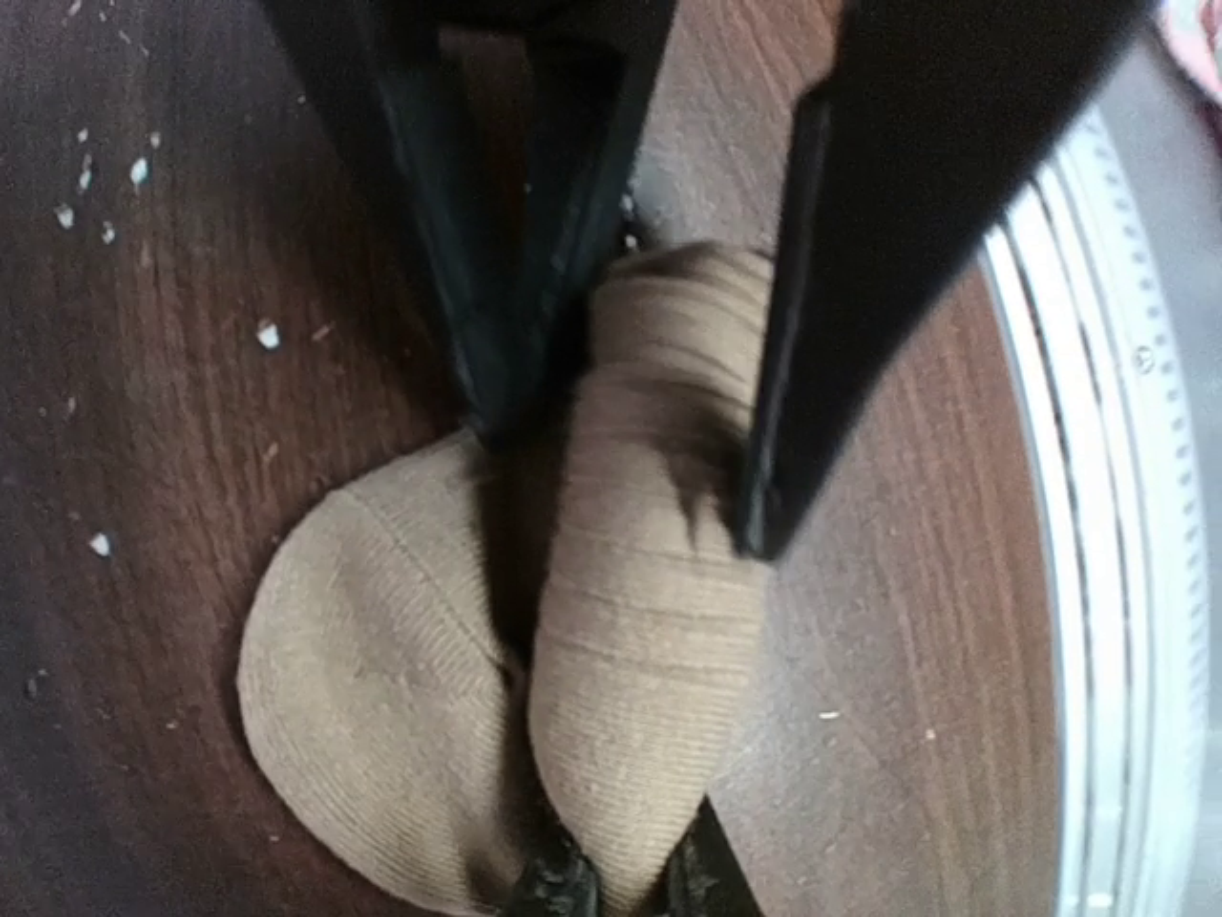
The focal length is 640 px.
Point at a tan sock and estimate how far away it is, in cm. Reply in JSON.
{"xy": [379, 682], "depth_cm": 8.4}
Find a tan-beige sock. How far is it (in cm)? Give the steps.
Location: (652, 616)
Endpoints: (552, 562), (761, 596)
Apparent size = √((761 - 552)² + (596 - 562)²) = 212 px
Physical size ≈ 2.6 cm
Depth = focal length × physical size / apparent size = 640 × 2.6 / 212 = 7.8 cm
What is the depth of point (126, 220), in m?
0.077
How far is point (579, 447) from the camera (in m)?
0.081
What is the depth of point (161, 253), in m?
0.080
